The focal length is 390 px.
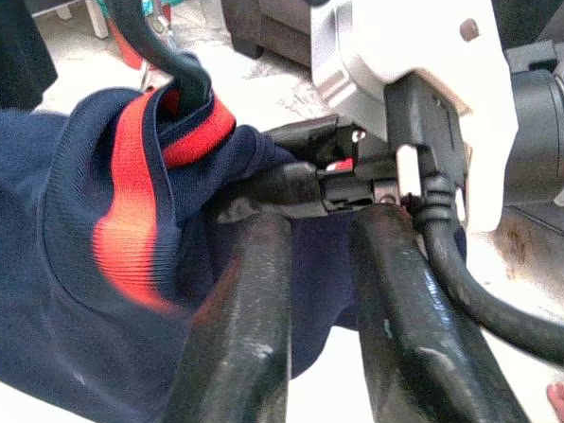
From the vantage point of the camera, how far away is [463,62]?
3.71 inches

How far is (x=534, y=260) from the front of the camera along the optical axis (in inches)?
37.05

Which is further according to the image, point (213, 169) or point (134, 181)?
point (213, 169)

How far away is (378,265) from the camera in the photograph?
6.7cm

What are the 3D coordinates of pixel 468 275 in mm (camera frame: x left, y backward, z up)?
(-33, -66, -11)

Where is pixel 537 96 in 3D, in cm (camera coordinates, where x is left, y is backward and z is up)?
(-9.1, -13.2, 4.1)

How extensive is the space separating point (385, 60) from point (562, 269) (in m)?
1.096

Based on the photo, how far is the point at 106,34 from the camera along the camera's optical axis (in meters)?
1.311

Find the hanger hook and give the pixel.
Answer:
[158,45]

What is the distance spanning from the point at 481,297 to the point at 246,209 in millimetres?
103

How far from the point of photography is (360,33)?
0.291 ft

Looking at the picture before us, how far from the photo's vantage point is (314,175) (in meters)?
0.145

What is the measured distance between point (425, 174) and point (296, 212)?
0.073m

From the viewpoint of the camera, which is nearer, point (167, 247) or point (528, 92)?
point (167, 247)

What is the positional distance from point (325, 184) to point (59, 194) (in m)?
0.086

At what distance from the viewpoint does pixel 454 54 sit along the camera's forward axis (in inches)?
3.63

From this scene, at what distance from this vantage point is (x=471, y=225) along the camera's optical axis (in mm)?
124

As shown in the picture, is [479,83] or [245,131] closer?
[479,83]
